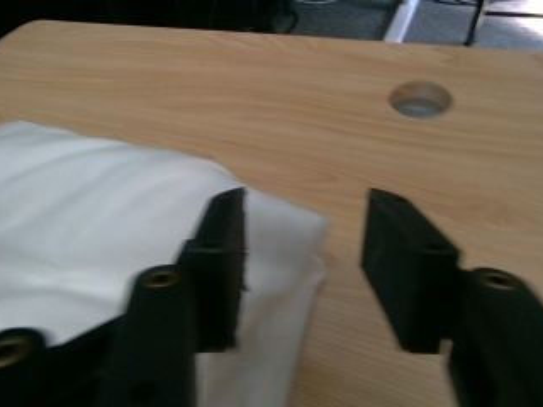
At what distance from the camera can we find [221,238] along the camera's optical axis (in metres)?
0.08

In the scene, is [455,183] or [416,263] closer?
[416,263]

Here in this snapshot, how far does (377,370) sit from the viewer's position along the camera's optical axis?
179mm

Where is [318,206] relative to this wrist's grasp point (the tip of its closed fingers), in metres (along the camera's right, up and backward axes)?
(0.023, 0.005, -0.136)

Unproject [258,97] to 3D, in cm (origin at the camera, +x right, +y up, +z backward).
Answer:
(-1.2, 9.6, -33.5)

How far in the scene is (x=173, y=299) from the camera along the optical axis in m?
0.07

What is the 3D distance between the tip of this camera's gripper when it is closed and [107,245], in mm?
105

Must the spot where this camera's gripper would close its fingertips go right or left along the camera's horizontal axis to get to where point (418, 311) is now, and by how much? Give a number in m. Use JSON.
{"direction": "right", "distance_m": 0.023}

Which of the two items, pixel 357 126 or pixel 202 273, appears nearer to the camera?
pixel 202 273

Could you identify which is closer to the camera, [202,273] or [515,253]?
[202,273]

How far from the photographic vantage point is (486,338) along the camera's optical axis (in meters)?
0.06

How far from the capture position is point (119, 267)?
17.2cm

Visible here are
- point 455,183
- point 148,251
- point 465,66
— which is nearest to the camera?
point 148,251

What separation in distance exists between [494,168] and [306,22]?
1.67 metres

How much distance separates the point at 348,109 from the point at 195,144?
130mm

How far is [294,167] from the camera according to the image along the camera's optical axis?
274 mm

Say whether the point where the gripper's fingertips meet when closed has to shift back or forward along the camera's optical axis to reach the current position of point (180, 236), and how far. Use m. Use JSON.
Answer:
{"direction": "forward", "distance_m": 0.060}

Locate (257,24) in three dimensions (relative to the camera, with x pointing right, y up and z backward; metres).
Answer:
(-0.063, 0.775, -1.590)

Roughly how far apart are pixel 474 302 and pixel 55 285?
18.0 centimetres

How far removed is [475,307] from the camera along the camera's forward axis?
0.217 feet

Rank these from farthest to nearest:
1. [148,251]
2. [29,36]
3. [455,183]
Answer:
[29,36], [455,183], [148,251]

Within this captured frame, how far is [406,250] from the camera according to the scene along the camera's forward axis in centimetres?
7.8

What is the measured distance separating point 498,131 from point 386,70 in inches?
4.46

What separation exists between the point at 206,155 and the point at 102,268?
144mm

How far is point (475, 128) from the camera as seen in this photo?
0.900ft

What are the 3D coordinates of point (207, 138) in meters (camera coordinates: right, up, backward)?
(-0.053, 0.055, -0.310)

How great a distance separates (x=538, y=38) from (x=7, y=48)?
1.64 m
